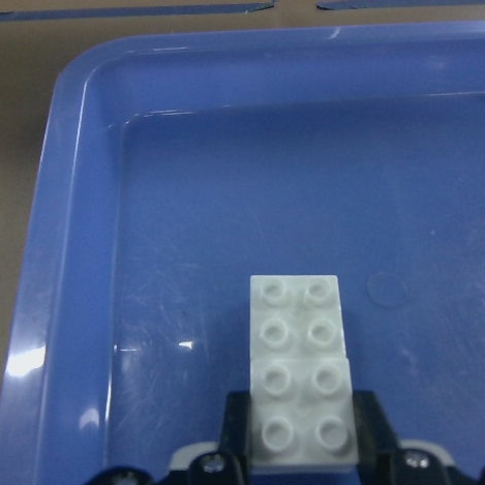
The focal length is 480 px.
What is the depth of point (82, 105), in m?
0.208
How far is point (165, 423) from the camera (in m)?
0.164
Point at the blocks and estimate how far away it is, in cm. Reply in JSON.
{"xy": [299, 362], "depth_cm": 15.5}
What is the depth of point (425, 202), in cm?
22.1
